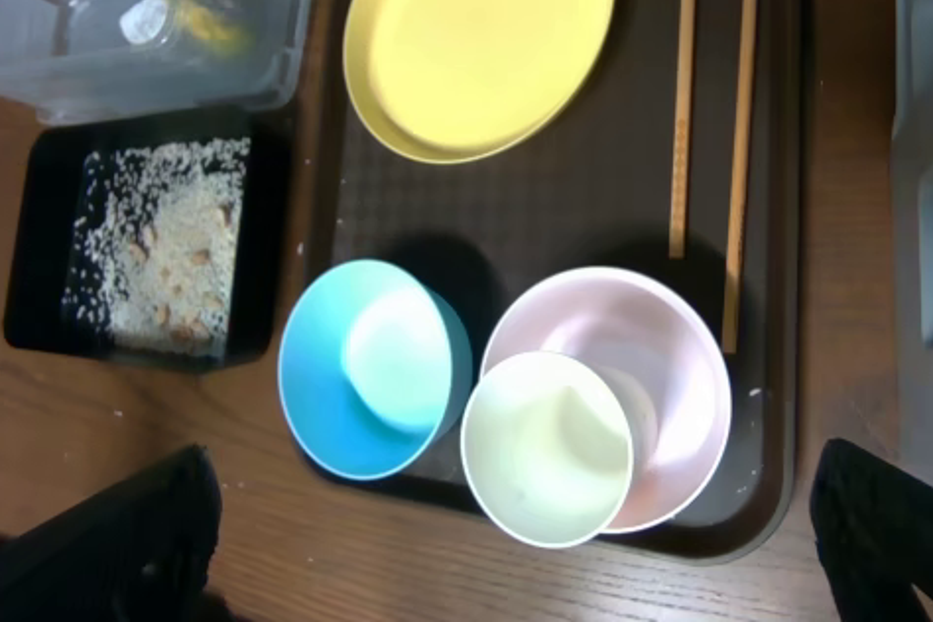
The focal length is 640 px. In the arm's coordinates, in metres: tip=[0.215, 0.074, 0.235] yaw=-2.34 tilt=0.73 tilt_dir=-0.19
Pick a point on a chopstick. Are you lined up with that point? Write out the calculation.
Chopstick: at (733, 219)
Going straight down, the gripper lands at: (711, 416)
Gap right in the picture ≈ 0.009 m
Gap up in the picture ≈ 0.093 m
Picture right, in the arm's axes = (cos(yaw), sin(yaw)) = (cos(-2.34), sin(-2.34)) = (-0.696, -0.718)
Picture up, in the arm's axes = (-sin(yaw), cos(yaw)) = (0.718, -0.696)
Move = gap right × picture right + gap up × picture up = 0.009 × (-0.696, -0.718) + 0.093 × (0.718, -0.696) = (0.061, -0.071) m
Goal = tip + move = (0.215, 0.074) + (0.061, -0.071) = (0.276, 0.003) m
Distance to move = √(0.061² + (-0.071)²) = 0.094 m
Lined up (within 0.02 m)? 0.094 ≥ 0.02, so no
